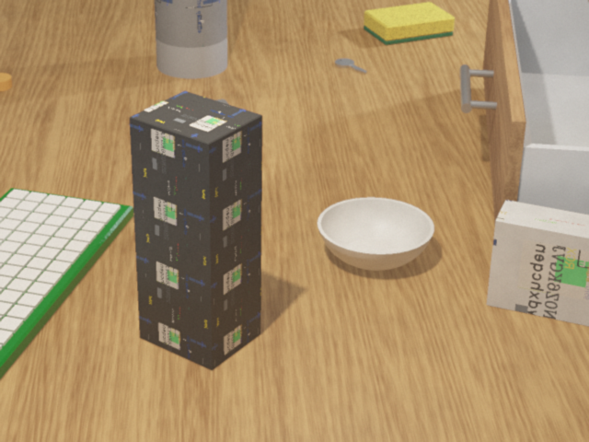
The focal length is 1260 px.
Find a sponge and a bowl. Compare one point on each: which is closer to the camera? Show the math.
Sponge: at (409, 23), depth ~ 164.7 cm
Bowl: at (375, 232), depth ~ 119.3 cm
Comparison: 119.3 < 164.7
Closer: bowl
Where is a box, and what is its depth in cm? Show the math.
Location: (198, 226)
Edges: (193, 362), (196, 94)
Apparent size = sqrt((196 - 193)**2 + (362 - 94)**2) = 268 px
Physical size ~ 21.4 cm
Depth = focal length * physical size / apparent size = 1260 * 21.4 / 268 = 100.6 cm
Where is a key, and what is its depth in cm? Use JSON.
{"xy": [348, 64], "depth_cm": 157.7}
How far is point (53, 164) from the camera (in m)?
1.323
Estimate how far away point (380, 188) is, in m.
1.290
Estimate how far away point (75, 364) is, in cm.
100.9
